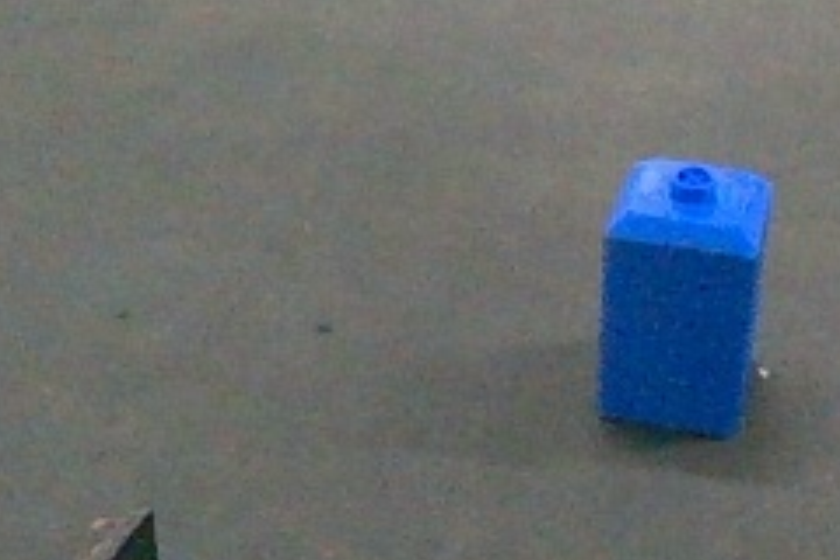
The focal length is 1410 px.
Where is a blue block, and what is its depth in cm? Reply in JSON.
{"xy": [680, 306], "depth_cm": 42.2}
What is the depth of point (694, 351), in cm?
42.9
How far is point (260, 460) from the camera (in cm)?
42.6
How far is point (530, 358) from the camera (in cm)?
47.5
